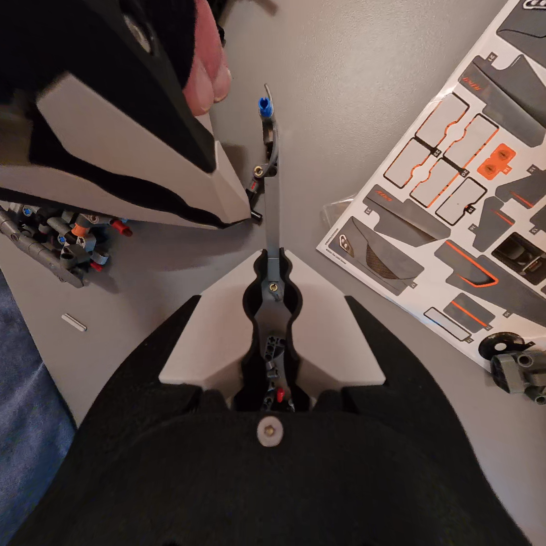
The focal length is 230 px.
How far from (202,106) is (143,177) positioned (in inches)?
1.29

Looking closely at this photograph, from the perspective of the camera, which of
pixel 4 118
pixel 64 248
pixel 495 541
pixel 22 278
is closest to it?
pixel 495 541

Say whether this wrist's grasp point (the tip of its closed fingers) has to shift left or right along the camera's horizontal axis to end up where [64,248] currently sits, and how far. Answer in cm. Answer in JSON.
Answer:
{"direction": "left", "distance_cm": 14.6}

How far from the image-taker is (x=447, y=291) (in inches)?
5.65

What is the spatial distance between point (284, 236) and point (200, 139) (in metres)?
0.09

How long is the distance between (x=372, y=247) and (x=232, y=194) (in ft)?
0.31

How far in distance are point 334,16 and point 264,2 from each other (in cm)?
3.9

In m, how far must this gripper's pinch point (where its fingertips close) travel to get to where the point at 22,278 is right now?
0.24

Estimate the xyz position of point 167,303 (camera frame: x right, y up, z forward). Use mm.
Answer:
(-86, -24, 187)

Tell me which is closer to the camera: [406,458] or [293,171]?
[406,458]

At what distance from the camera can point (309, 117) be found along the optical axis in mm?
134

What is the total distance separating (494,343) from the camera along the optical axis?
14.6 centimetres

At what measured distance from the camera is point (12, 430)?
20.6cm

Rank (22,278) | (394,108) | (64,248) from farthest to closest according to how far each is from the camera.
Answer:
(22,278), (64,248), (394,108)

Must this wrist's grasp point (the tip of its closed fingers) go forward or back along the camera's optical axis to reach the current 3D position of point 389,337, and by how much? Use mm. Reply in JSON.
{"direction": "back", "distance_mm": 76}

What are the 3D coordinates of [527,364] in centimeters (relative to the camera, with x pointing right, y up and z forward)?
(15.2, -5.5, 13.7)

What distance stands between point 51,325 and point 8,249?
0.249 feet

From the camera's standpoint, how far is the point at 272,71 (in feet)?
0.43

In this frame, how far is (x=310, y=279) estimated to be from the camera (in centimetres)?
10.4

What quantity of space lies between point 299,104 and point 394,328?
0.508 ft

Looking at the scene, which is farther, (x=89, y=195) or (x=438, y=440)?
(x=89, y=195)

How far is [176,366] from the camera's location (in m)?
0.07

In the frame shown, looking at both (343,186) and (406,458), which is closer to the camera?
(406,458)

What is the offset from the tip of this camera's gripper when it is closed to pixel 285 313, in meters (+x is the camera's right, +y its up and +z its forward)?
(0.008, -0.045, 0.018)

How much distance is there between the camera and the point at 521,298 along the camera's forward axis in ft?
0.45

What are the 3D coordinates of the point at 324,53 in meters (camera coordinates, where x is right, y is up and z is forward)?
(0.028, 0.120, 0.125)

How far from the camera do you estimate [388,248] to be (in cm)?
14.3
